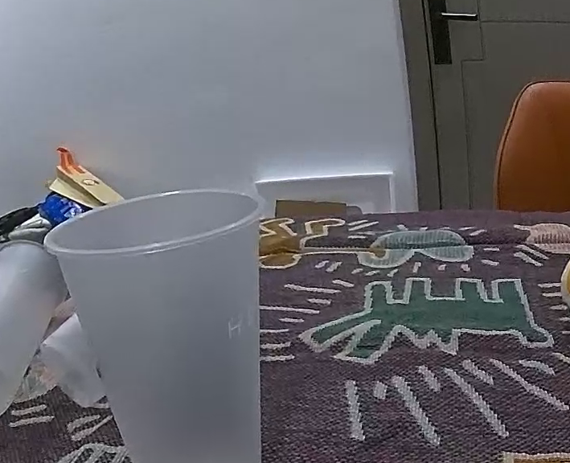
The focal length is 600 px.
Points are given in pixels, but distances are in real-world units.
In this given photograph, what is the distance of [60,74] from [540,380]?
211.3 cm

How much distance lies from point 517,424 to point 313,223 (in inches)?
17.75

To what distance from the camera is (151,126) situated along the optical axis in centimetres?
206.6

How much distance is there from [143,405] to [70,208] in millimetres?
1943

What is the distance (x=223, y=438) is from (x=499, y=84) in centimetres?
173.0

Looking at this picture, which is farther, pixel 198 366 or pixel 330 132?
pixel 330 132

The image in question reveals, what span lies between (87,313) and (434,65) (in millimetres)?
1734

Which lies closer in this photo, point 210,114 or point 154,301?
point 154,301

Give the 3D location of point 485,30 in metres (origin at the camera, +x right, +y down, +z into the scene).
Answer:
(0.597, -0.633, 1.694)

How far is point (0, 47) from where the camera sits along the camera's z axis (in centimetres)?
209.9

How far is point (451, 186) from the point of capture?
1.85 meters

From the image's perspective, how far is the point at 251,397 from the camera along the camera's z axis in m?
0.23

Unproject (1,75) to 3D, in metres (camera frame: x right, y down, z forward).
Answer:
(-1.092, -0.658, 2.131)

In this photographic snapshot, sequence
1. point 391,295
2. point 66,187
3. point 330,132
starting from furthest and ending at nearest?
point 66,187
point 330,132
point 391,295

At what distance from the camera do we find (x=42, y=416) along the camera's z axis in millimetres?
377

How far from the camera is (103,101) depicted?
2080 mm

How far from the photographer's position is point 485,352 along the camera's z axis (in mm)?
379

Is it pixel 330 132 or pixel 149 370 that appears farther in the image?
pixel 330 132

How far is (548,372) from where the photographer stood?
344mm

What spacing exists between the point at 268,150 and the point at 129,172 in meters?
0.53

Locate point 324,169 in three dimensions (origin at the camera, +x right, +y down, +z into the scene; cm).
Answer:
(12.7, -20.5, 195.8)

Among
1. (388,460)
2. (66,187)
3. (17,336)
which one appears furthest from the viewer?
(66,187)

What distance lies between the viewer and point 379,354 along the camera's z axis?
15.71 inches
